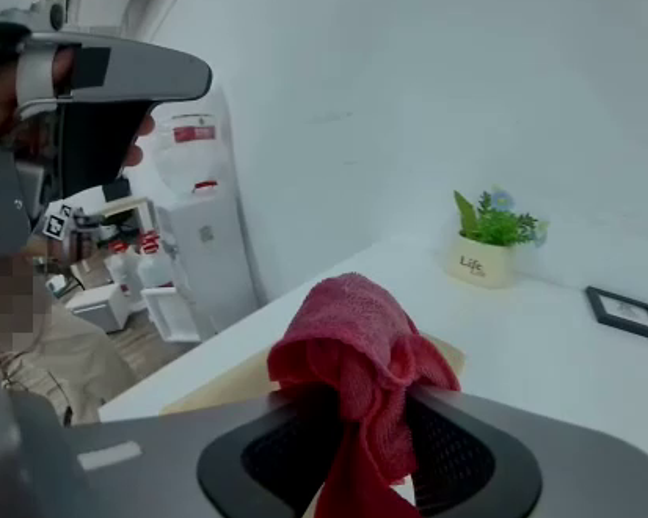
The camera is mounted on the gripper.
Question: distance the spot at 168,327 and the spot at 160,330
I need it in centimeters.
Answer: 5.4 centimeters

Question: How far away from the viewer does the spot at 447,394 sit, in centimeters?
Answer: 7.8 centimeters

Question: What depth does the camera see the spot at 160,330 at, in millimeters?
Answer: 1410 millimeters

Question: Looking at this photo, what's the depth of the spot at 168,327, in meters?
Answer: 1.442 meters

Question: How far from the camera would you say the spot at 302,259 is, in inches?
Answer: 33.5 inches

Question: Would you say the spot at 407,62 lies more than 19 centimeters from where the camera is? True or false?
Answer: true

